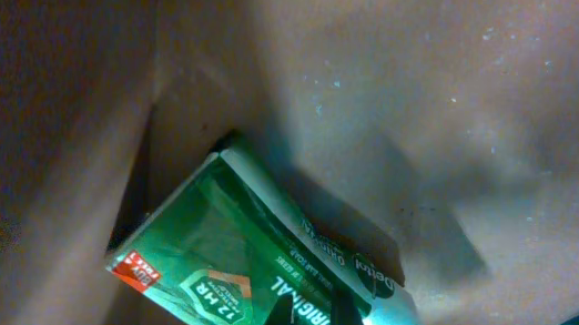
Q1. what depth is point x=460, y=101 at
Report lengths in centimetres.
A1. It's roughly 9.9 cm from the lens.

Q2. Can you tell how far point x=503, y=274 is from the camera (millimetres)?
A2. About 121 mm.

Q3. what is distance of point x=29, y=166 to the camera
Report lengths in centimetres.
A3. It's 7.2 cm away.

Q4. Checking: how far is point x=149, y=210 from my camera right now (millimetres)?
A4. Depth: 129 mm.

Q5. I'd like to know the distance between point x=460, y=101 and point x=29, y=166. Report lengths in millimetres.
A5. About 104 mm, straight-line.

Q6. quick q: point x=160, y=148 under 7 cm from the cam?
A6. no

